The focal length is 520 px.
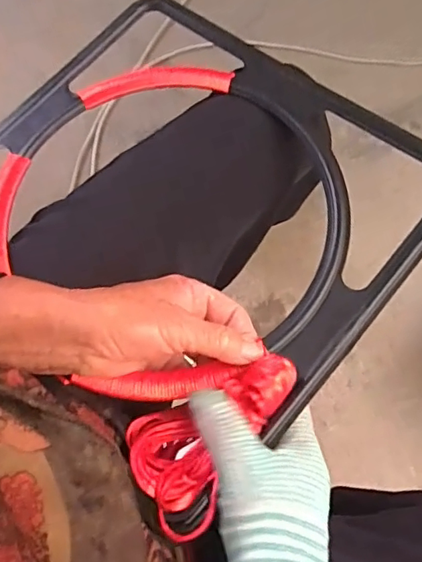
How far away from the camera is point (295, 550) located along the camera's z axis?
0.901 ft

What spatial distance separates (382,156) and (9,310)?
86.7 centimetres

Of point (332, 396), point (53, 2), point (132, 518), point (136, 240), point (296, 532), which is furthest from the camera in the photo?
point (53, 2)

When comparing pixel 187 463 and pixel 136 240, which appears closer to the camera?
pixel 187 463

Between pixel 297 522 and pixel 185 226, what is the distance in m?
0.227

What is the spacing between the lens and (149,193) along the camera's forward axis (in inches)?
16.03

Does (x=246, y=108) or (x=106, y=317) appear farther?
(x=246, y=108)

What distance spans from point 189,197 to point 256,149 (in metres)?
0.064

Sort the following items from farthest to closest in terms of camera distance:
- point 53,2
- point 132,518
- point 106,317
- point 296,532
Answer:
1. point 53,2
2. point 106,317
3. point 296,532
4. point 132,518

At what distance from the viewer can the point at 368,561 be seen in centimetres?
39.1

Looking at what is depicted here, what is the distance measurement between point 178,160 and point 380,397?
590 millimetres

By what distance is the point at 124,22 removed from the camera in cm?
46.8

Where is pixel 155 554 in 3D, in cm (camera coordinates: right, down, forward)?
(-3.1, 14.8, 28.6)

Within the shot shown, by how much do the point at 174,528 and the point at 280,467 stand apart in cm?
7.1

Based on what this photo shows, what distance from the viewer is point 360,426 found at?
839 mm

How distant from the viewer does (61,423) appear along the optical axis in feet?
0.923

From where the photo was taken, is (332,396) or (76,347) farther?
(332,396)

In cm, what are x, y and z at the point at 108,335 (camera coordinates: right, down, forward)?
(-6.2, 3.2, 30.9)

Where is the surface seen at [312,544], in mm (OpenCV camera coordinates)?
(53, 140, 286)

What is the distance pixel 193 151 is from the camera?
41.5cm

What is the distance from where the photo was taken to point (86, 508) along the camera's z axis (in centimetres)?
25.0

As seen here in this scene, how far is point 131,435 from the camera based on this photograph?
35.1 cm

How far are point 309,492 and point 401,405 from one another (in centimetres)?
60.6
